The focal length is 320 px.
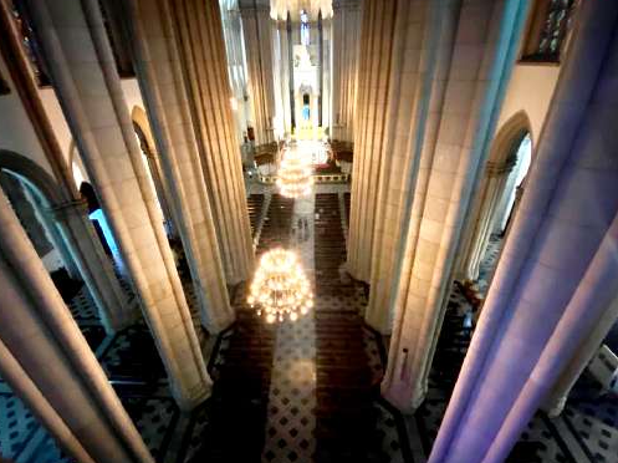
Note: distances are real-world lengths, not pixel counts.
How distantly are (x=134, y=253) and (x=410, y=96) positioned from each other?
19.4 feet

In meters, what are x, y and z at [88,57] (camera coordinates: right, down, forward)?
(-2.97, -2.33, 4.28)

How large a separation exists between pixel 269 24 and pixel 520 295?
23421mm

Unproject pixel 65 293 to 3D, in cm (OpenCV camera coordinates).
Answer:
(-855, 216, 1085)

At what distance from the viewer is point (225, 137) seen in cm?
907

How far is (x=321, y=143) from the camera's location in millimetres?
28516

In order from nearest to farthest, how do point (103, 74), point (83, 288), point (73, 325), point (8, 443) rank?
point (73, 325), point (103, 74), point (8, 443), point (83, 288)

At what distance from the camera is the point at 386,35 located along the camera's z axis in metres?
7.82

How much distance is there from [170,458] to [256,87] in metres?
22.2

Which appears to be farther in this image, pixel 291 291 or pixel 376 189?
pixel 376 189

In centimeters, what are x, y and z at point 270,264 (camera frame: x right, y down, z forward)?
(-83, 71, 678)

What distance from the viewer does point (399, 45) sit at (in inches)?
257

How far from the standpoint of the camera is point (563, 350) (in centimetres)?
291

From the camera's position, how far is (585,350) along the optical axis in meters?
6.29

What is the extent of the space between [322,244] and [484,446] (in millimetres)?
9863

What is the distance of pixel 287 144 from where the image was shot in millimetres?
27601

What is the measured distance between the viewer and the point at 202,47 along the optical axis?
25.8 ft

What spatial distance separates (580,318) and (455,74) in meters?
3.20

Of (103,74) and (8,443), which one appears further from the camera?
(8,443)

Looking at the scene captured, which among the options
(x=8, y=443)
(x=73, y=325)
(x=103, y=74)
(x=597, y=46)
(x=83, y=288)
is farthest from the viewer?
(x=83, y=288)

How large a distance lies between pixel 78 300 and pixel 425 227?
11.5 meters

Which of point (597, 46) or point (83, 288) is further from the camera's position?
point (83, 288)

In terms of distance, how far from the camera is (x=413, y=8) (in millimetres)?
5962
